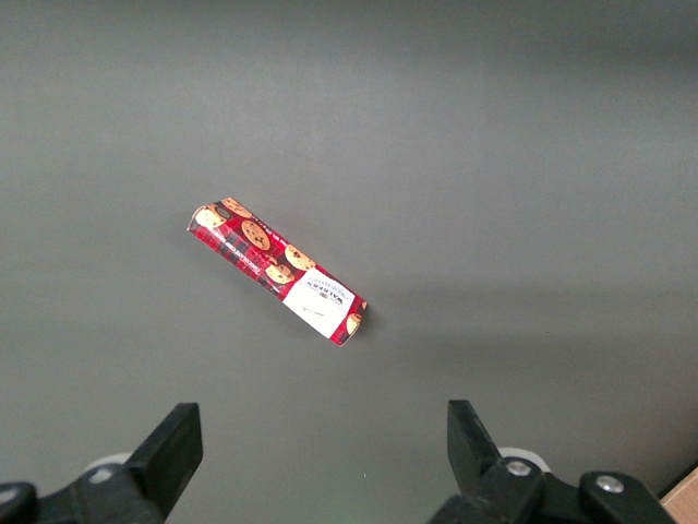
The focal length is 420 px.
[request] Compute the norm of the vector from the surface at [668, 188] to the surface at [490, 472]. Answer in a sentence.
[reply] The distance from the surface at [668, 188] to the surface at [490, 472] is 60.8 centimetres.
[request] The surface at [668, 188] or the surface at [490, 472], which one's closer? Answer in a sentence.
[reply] Of the two, the surface at [490, 472] and the surface at [668, 188], the one nearest the camera is the surface at [490, 472].
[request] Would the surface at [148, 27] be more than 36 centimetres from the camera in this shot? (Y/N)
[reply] Y
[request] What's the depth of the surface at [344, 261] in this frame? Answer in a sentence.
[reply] Relative to the camera, the surface at [344, 261] sits at a depth of 56.9 centimetres.
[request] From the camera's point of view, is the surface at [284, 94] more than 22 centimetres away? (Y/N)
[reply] Y
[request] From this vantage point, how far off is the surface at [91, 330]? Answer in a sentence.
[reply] The camera is separated from the surface at [91, 330] by 58.7 centimetres.
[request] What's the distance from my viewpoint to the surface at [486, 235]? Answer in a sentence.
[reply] The range from the camera to the surface at [486, 235] is 56.0 centimetres.
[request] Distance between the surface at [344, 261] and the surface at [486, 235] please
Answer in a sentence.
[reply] Going straight from the surface at [344, 261] to the surface at [486, 235] covers 19.3 centimetres.
